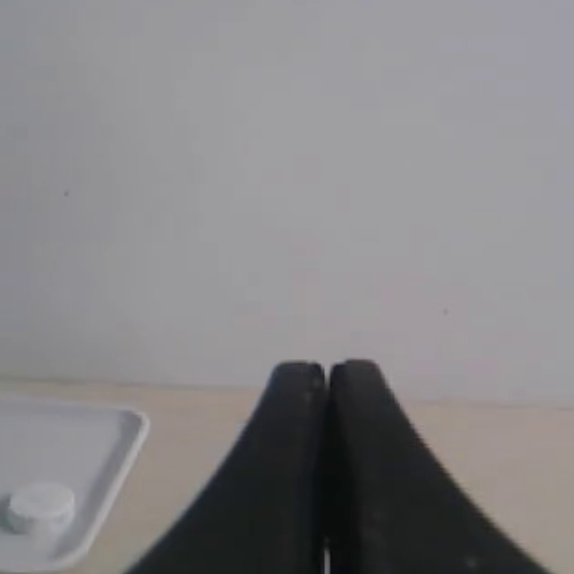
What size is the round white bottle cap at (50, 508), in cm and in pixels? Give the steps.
Real span ≈ 4.0 cm
Opposite edges: (8, 508), (74, 508)
Span in pixels = 74 − 8 = 66 px
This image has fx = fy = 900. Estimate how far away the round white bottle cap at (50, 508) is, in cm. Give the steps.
Depth = focal length × real span ÷ span in pixels = 900 × 4.0 ÷ 66 = 54.5 cm
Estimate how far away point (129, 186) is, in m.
0.708
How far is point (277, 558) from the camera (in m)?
0.073
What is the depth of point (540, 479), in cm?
63.8
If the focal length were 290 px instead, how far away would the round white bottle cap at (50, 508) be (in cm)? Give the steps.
Depth = focal length × real span ÷ span in pixels = 290 × 4.0 ÷ 66 = 17.6 cm
